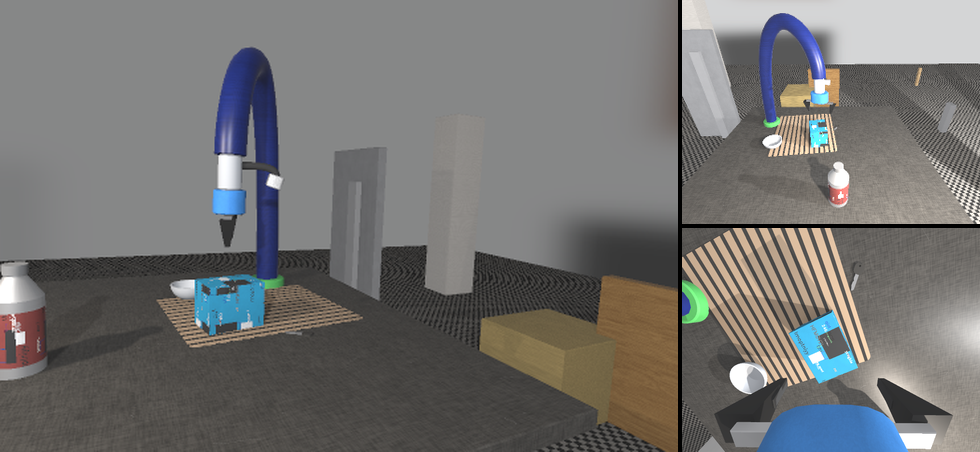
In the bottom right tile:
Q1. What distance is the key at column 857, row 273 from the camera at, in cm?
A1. 22.7cm.

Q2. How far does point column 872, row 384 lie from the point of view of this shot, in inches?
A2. 12.1in.

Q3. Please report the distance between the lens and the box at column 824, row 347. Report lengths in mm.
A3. 187mm.

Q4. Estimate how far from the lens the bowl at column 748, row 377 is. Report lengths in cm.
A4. 30.1cm.

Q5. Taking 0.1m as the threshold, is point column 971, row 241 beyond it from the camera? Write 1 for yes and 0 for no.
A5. 1

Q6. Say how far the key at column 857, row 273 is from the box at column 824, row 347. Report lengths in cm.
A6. 16.4cm.

